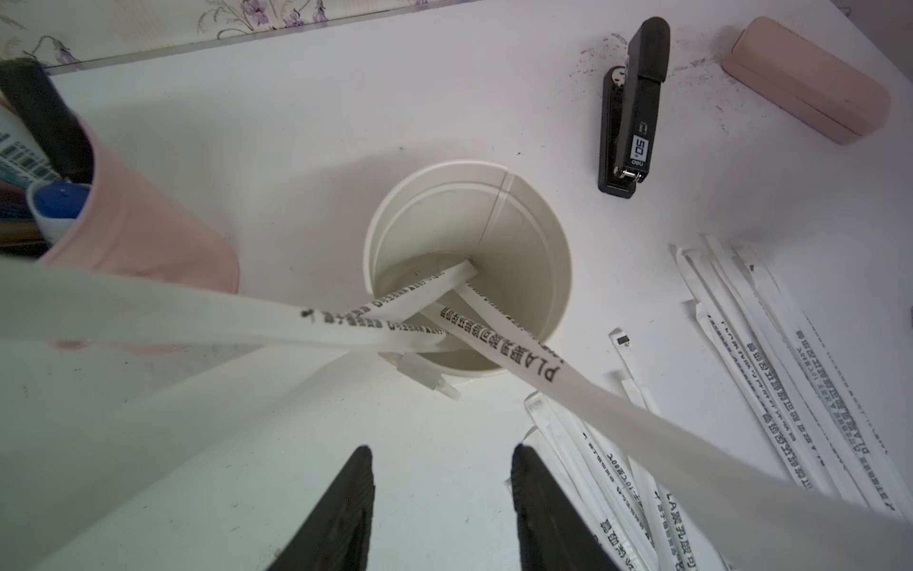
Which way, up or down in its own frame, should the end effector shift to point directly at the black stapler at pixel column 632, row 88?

Up.

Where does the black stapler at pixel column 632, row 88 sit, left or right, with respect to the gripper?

Right.

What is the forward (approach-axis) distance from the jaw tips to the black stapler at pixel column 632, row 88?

26.5 cm.

